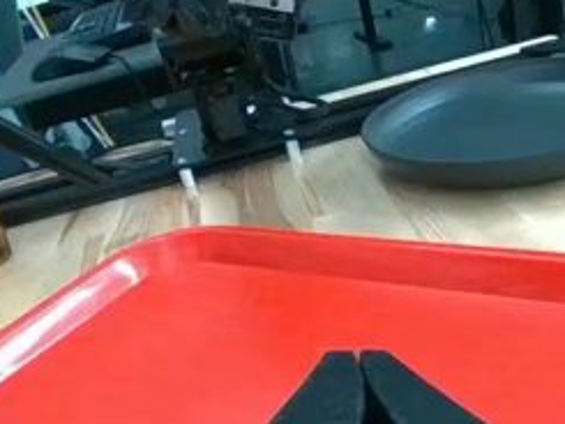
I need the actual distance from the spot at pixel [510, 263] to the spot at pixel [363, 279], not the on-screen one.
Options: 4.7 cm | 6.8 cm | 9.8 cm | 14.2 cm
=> 9.8 cm
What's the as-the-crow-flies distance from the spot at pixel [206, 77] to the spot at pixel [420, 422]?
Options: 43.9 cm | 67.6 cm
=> 67.6 cm
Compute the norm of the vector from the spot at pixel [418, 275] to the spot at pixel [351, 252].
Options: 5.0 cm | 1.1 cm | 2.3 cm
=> 5.0 cm
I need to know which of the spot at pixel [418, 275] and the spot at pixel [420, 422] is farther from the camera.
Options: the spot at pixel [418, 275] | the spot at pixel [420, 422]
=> the spot at pixel [418, 275]
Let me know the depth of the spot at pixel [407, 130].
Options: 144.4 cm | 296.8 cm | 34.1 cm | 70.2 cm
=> 70.2 cm
